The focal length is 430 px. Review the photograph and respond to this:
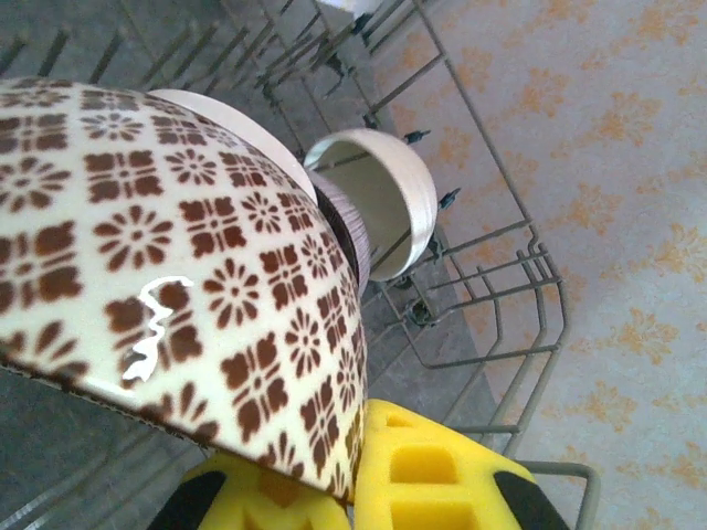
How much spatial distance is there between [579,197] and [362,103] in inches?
10.61

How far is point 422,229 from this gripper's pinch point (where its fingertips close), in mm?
215

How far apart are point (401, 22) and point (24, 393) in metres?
0.571

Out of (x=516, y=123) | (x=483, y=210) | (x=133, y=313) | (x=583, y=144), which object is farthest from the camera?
(x=483, y=210)

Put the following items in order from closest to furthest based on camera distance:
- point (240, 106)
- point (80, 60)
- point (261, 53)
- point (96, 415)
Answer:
1. point (96, 415)
2. point (80, 60)
3. point (240, 106)
4. point (261, 53)

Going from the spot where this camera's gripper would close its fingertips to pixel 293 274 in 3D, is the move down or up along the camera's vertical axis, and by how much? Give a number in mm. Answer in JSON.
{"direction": "up", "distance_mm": 33}

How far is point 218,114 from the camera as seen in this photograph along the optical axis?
0.326ft

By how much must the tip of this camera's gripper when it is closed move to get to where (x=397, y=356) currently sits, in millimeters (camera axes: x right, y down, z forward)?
(37, 55, 319)

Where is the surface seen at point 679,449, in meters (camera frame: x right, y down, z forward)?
(0.330, 0.193, 0.439)

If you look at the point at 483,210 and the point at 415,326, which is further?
the point at 483,210

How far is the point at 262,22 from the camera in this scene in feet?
1.459

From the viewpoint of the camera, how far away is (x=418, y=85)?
58.9 cm

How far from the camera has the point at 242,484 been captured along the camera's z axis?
0.199ft

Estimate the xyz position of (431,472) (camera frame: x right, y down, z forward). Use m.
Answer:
(0.012, 0.036, 0.072)

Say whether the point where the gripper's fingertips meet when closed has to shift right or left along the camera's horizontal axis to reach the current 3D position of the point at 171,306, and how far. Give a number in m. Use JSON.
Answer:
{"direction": "left", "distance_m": 0.021}

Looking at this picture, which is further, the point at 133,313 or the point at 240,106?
the point at 240,106

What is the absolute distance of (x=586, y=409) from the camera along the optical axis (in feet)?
1.629

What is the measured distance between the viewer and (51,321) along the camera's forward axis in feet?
0.128

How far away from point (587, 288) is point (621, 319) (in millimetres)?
46

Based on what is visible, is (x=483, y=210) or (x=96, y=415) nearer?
(x=96, y=415)

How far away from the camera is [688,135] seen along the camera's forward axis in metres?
0.395

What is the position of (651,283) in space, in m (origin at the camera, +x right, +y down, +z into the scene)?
(0.297, 0.022, 0.434)

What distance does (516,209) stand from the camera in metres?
0.520

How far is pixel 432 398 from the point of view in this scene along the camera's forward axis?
0.437 metres

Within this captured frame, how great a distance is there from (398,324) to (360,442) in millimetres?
355

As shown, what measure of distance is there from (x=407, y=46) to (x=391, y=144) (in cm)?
36.4

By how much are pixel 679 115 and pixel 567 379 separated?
0.300m
